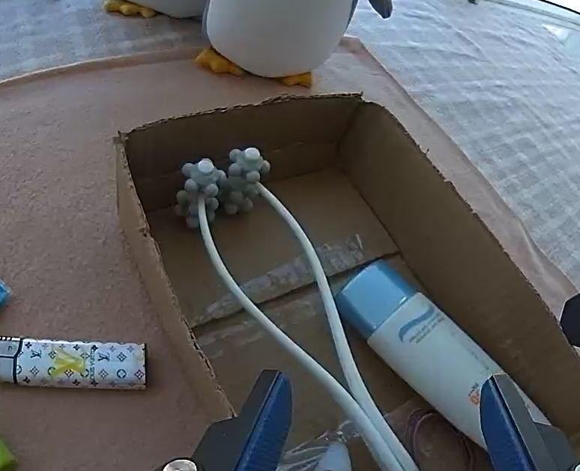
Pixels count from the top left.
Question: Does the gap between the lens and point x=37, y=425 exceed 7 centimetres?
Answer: Yes

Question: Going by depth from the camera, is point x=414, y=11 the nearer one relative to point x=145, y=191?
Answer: No

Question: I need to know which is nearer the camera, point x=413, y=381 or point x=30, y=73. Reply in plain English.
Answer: Point x=413, y=381 is closer.

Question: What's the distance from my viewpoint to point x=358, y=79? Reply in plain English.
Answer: I'd estimate 42.6 centimetres.

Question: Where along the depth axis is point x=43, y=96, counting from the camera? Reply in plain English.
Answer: Maybe 30.5 centimetres.

